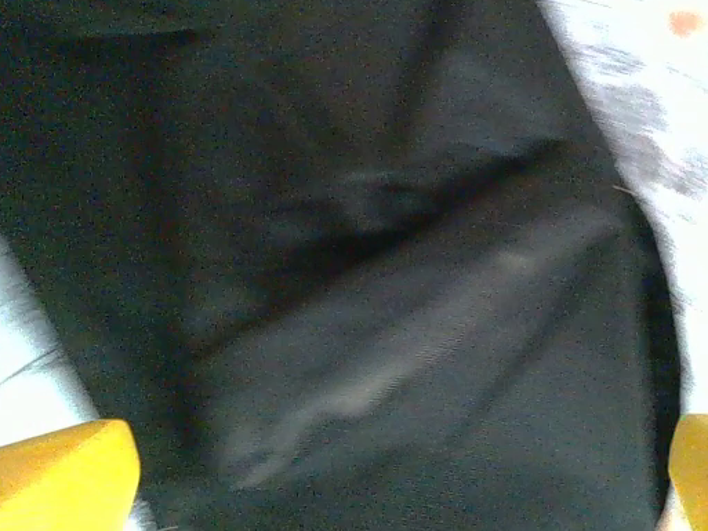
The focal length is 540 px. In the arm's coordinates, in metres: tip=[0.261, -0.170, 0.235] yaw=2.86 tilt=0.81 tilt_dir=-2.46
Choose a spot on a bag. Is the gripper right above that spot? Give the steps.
Bag: pixel (307, 351)
Where the gripper would land: (253, 400)
Offset right in the picture ~ 0.017 m
Offset up in the picture ~ 0.015 m
Picture right, in the arm's axes = (cos(yaw), sin(yaw)) = (cos(2.86), sin(2.86)) = (-0.961, 0.278)
Picture up, in the arm's axes = (-sin(yaw), cos(yaw)) = (-0.278, -0.961)
Move = offset right * picture right + offset up * picture up = 0.017 * (-0.961, 0.278) + 0.015 * (-0.278, -0.961) = (-0.021, -0.010) m
Goal = tip + move = (0.261, -0.170) + (-0.021, -0.010) = (0.240, -0.180) m
Length of the move = sqrt((-0.021)**2 + (-0.010)**2) = 0.023 m
Lined up (within 0.02 m)? 0.023 >= 0.02, so no
